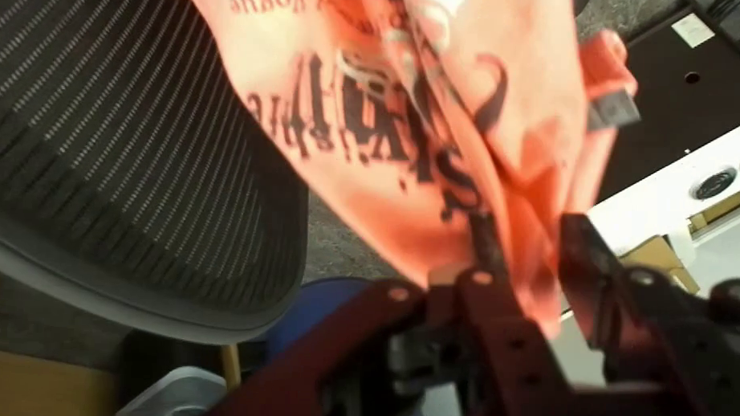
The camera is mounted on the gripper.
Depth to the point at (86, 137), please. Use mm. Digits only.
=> 330
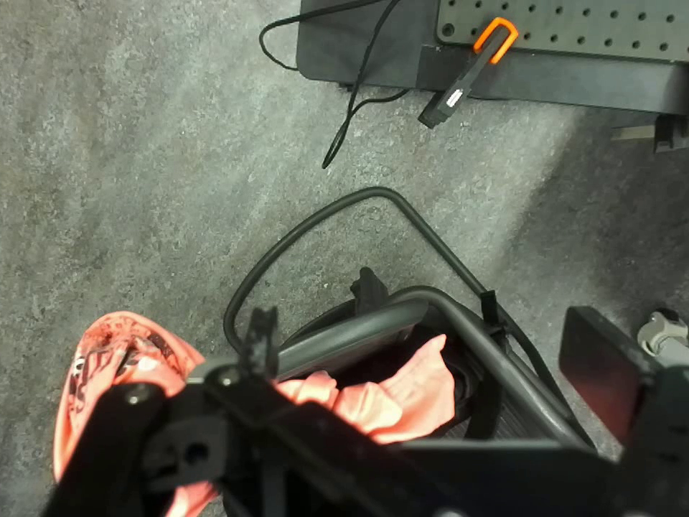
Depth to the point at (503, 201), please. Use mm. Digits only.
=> 1345
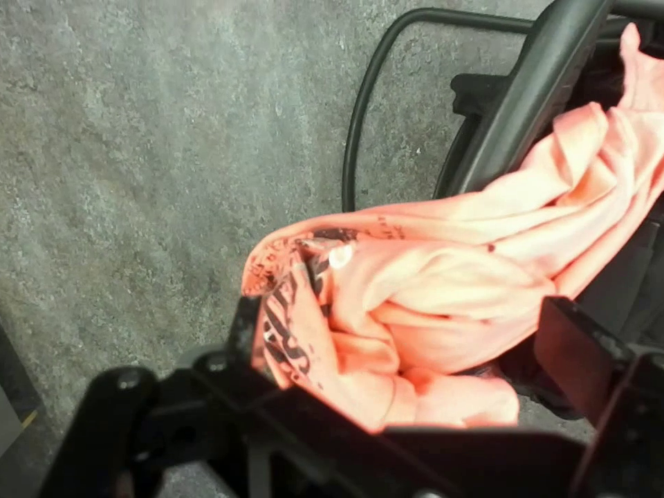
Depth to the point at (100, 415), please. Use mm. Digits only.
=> 95
